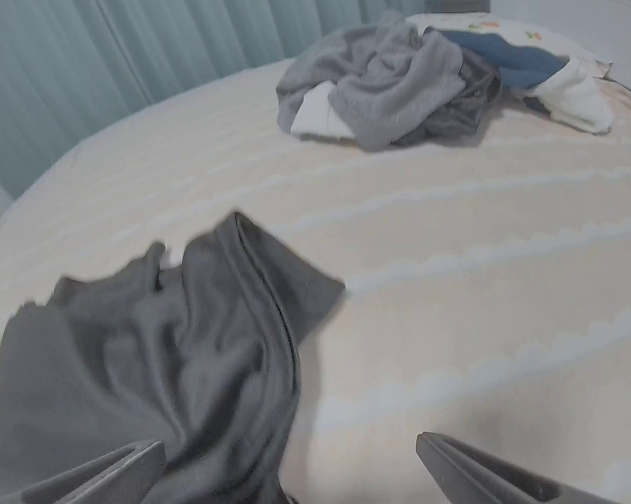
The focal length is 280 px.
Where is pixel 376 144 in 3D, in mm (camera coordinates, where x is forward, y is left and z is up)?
(286, -64, 113)

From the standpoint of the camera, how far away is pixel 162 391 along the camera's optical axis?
113 mm

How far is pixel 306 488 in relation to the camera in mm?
94

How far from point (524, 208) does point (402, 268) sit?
0.13m

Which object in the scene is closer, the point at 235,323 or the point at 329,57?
the point at 235,323

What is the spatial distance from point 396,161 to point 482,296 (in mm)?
169

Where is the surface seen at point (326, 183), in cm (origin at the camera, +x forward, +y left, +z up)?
(26.6, -1.1, 6.6)

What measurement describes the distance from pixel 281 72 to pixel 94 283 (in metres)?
0.84

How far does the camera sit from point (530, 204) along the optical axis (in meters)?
0.20

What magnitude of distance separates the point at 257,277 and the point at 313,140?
0.25 metres

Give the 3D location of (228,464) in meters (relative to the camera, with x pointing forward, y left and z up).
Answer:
(0.095, 0.037, -0.092)

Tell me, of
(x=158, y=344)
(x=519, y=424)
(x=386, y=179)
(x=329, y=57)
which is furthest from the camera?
(x=329, y=57)

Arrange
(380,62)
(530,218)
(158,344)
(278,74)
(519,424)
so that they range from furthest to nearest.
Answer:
(278,74)
(380,62)
(530,218)
(158,344)
(519,424)

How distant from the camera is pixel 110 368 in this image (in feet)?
0.43

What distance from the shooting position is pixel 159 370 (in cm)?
12.1

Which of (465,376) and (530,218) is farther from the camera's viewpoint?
(530,218)

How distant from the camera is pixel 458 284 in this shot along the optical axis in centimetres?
16.2

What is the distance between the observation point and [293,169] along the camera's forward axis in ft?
0.98

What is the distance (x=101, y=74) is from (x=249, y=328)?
1.89 meters

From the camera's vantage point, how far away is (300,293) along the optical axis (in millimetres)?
157

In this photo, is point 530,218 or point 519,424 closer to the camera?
point 519,424

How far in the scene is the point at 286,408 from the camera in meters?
0.11

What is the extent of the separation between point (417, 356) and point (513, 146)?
0.920ft
